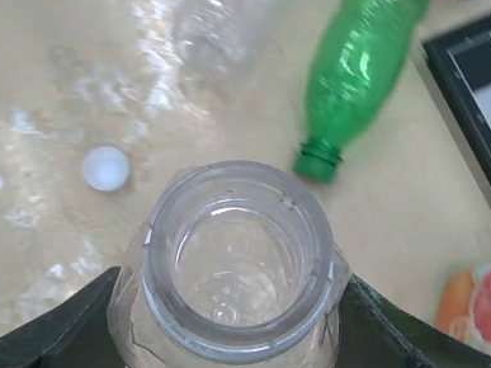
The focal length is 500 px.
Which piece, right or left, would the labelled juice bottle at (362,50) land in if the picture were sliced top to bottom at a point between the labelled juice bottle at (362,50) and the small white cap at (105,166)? Right
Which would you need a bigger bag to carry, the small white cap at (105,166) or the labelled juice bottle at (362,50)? The labelled juice bottle
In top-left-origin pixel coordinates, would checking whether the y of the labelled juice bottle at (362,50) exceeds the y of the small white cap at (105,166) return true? No
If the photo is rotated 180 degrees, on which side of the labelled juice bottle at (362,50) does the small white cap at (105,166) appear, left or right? Right
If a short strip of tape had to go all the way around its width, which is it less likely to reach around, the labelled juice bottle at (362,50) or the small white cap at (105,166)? The labelled juice bottle
